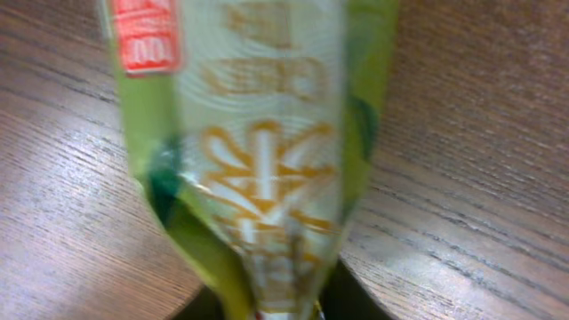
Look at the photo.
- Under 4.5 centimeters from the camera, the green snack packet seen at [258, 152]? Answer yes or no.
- no
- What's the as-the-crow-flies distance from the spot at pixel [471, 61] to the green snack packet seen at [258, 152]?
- approx 78 millimeters
